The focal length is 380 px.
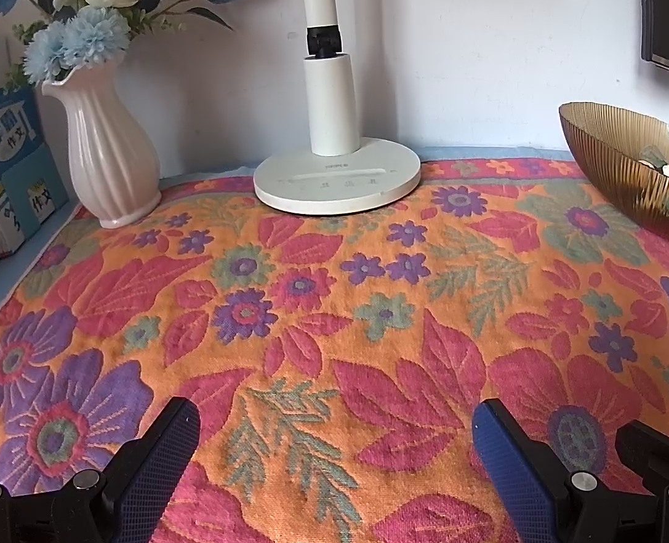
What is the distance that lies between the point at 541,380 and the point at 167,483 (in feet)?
0.528

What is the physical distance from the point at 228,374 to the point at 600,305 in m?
0.218

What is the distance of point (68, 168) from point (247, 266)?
1.375 ft

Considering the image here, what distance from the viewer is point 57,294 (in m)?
0.247

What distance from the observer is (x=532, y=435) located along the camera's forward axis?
0.133 metres

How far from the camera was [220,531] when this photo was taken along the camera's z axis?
113 mm

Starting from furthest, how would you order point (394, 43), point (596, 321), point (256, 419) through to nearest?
point (394, 43) → point (596, 321) → point (256, 419)

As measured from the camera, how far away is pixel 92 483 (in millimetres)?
61

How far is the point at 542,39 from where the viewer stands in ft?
1.140

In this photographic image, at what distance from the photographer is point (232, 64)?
0.381 m

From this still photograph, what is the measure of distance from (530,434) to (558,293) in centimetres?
10.2

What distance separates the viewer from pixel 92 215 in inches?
14.12

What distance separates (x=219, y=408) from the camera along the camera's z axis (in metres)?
0.161

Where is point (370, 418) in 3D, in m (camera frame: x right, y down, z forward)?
(0.015, 0.062, 0.152)

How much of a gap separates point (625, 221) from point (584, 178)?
8.0 centimetres

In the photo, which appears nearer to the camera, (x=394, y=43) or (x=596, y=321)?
(x=596, y=321)

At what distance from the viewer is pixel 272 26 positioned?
355mm

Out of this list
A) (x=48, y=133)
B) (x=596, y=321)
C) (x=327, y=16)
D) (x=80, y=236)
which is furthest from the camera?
(x=48, y=133)

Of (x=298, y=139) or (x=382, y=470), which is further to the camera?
(x=298, y=139)

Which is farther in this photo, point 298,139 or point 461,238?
point 298,139

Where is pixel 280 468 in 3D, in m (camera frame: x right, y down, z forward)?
(-0.022, 0.079, 0.136)

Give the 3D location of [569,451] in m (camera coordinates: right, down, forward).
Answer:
(0.100, 0.074, 0.123)

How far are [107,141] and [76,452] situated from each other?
27.0cm
